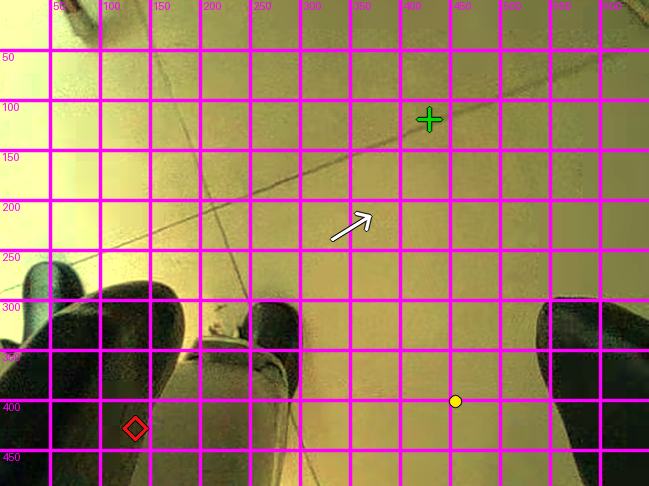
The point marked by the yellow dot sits 62 cm from the camera.
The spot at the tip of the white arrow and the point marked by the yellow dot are 23 cm apart.
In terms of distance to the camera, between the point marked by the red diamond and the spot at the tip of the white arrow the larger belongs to the spot at the tip of the white arrow.
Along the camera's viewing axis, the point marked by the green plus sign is 62 cm out.
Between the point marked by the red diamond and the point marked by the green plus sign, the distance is 58 cm.
